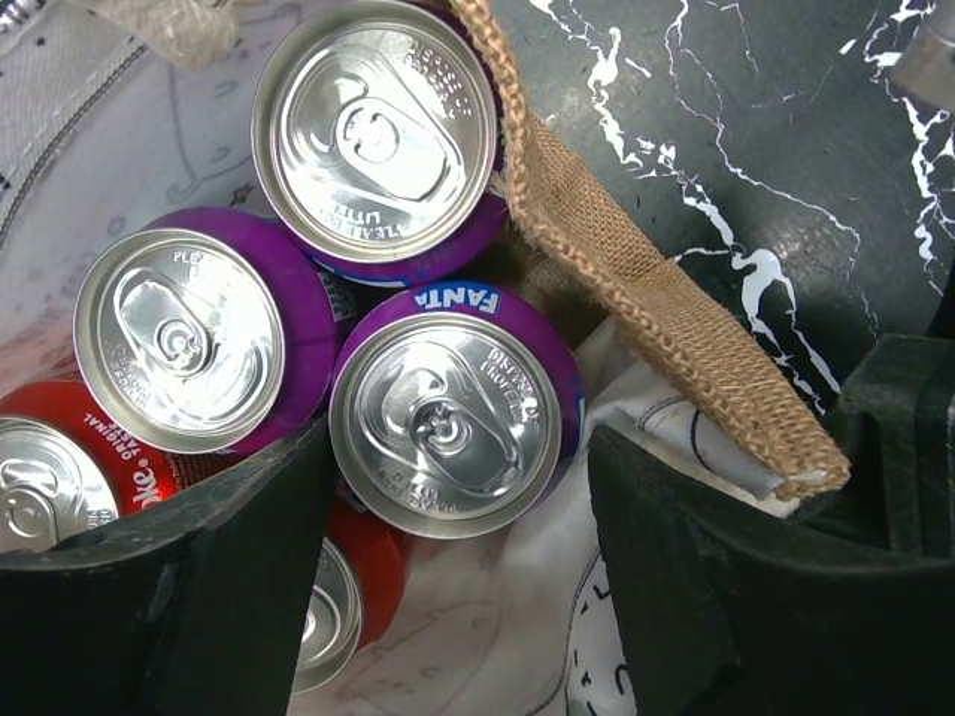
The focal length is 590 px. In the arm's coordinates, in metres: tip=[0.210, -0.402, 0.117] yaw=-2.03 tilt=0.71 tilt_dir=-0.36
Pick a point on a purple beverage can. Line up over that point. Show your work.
Purple beverage can: pixel (455, 410)
Going straight down, the gripper lands at: (459, 436)
Offset right in the picture ≈ 0.000 m
Offset up in the picture ≈ 0.010 m
Picture right, in the arm's axes = (cos(yaw), sin(yaw)) = (cos(-2.03), sin(-2.03)) = (-0.443, -0.896)
Picture up, in the arm's axes = (-sin(yaw), cos(yaw)) = (0.896, -0.443)
Move = offset right · picture right + offset up · picture up = 0.000 · (-0.443, -0.896) + 0.010 · (0.896, -0.443) = (0.009, -0.004) m
New position = tip + move = (0.210, -0.402) + (0.009, -0.004) = (0.219, -0.406) m
Length of the move = √(0.009² + (-0.004)²) = 0.010 m
Already lined up (within 0.02 m)? 0.010 < 0.02, so yes
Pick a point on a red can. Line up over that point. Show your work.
Red can: pixel (75, 473)
Going straight down, the gripper lands at: (459, 436)
Offset right in the picture ≈ -0.097 m
Offset up in the picture ≈ -0.009 m
Picture right, in the arm's axes = (cos(yaw), sin(yaw)) = (cos(-2.03), sin(-2.03)) = (-0.443, -0.896)
Picture up, in the arm's axes = (-sin(yaw), cos(yaw)) = (0.896, -0.443)
Move = offset right · picture right + offset up · picture up = -0.097 · (-0.443, -0.896) + (-0.009) · (0.896, -0.443) = (0.035, 0.091) m
New position = tip + move = (0.210, -0.402) + (0.035, 0.091) = (0.245, -0.311) m
Length of the move = √(0.035² + 0.091²) = 0.097 m
Already lined up (within 0.02 m)? 0.097 ≥ 0.02, so no
